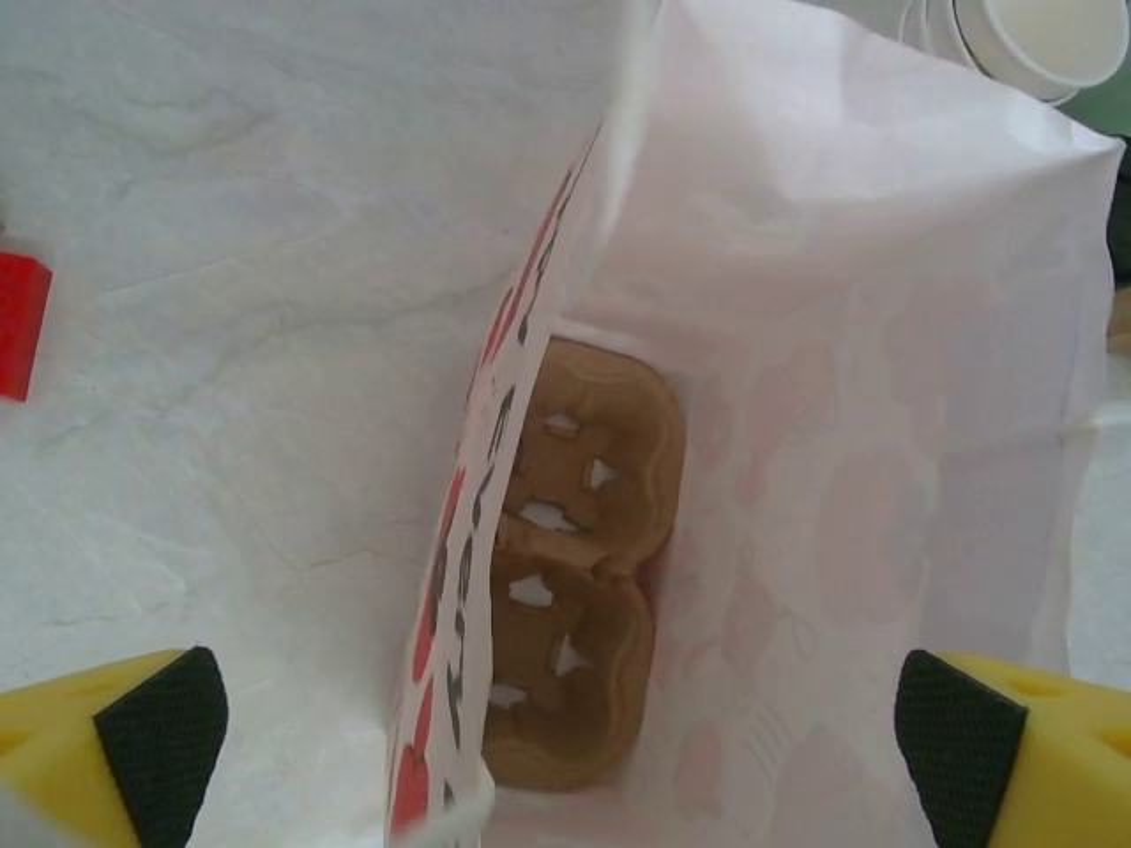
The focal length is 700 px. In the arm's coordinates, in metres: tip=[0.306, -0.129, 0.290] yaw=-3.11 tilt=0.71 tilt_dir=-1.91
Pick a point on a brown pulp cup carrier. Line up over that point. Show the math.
Brown pulp cup carrier: pixel (582, 566)
Spot straight below the gripper: (397, 597)
Gap right in the image ≈ 0.089 m
Gap up in the image ≈ 0.014 m
Image right, in the arm's axes = (cos(yaw), sin(yaw)) = (cos(-3.11), sin(-3.11)) = (-1.000, -0.032)
Image up, in the arm's axes = (-sin(yaw), cos(yaw)) = (0.032, -1.000)
Move = gap right × image right + gap up × image up = 0.089 × (-1.000, -0.032) + 0.014 × (0.032, -1.000) = (-0.089, -0.017) m
Goal = tip + move = (0.306, -0.129) + (-0.089, -0.017) = (0.217, -0.146) m
Length of the move = √((-0.089)² + (-0.017)²) = 0.091 m
Lined up already (within 0.02 m)? 0.091 ≥ 0.02, so no
